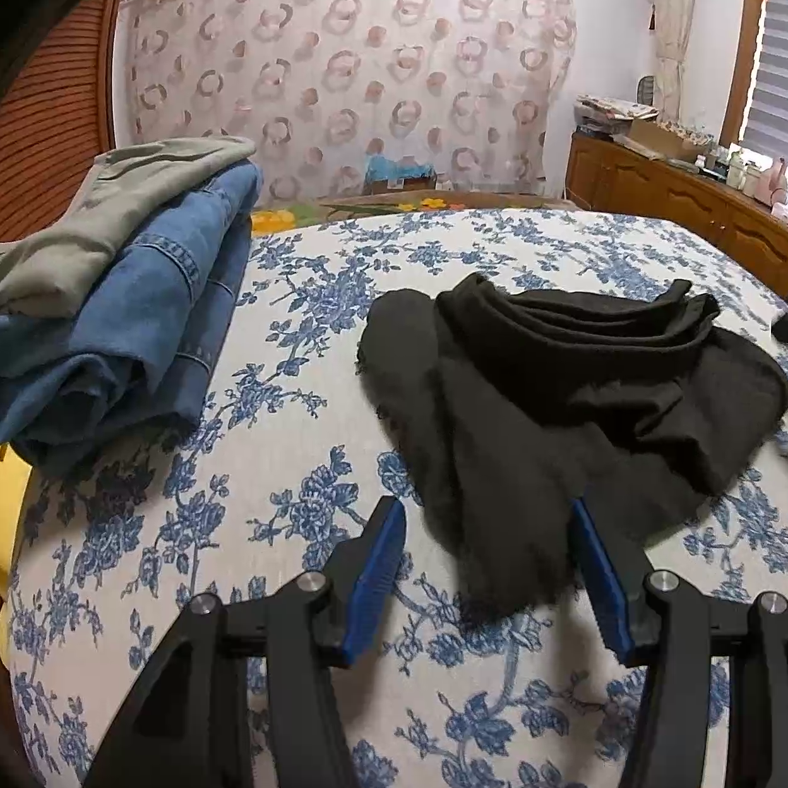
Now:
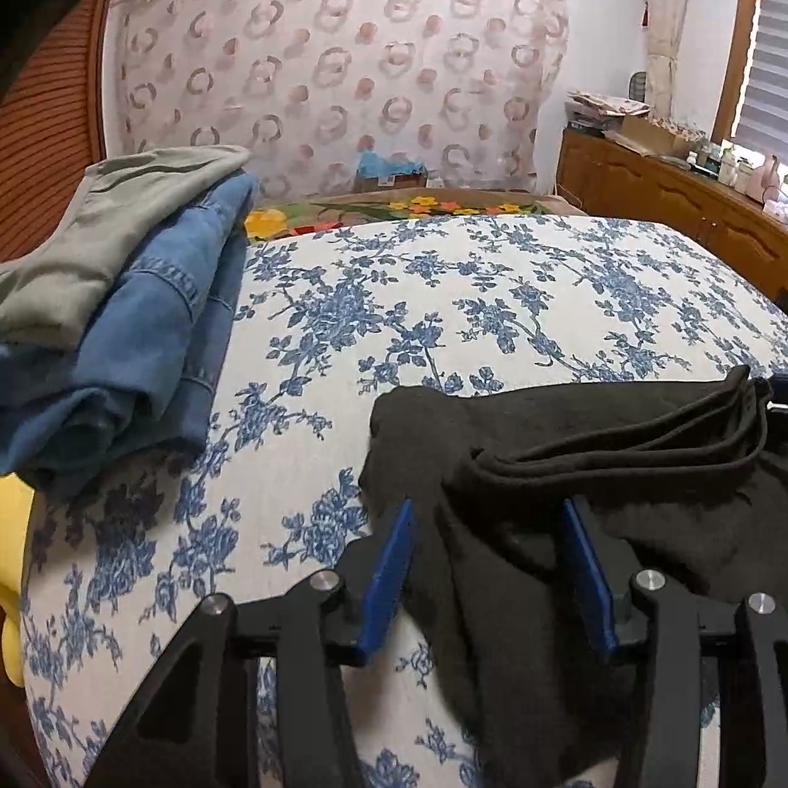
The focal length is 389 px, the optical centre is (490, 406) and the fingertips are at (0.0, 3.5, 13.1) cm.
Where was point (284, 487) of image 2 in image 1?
[274, 463]
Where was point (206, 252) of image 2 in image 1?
[208, 234]
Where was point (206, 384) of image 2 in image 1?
[203, 363]
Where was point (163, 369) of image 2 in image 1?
[160, 340]
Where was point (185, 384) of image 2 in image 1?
[182, 361]
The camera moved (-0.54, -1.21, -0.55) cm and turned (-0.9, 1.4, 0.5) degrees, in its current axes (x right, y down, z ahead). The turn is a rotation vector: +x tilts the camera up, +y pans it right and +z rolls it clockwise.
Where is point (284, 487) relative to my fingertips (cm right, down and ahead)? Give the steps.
Match in image 1: (274, 463)
Lens distortion: too large to triangulate
Depth ≈ 14.8 cm
Right of the camera ≈ -8.9 cm
Down from the camera ≈ 3.5 cm
From the fingertips = (right, down, depth) - fingertips = (-8.9, 3.5, 14.8) - (0.0, 3.5, 13.1) = (-8.9, 0.0, 1.7) cm
Would the fingertips close on that exact spot? no
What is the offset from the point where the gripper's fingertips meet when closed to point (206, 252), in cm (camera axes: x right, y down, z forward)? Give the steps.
Match in image 1: (208, 234)
Lens distortion: too large to triangulate
Depth ≈ 14.6 cm
Right of the camera ≈ -14.4 cm
Down from the camera ≈ -7.8 cm
From the fingertips = (right, down, depth) - fingertips = (-14.4, -7.8, 14.6) - (0.0, 3.5, 13.1) = (-14.4, -11.3, 1.5) cm
Would the fingertips close on that exact spot? no
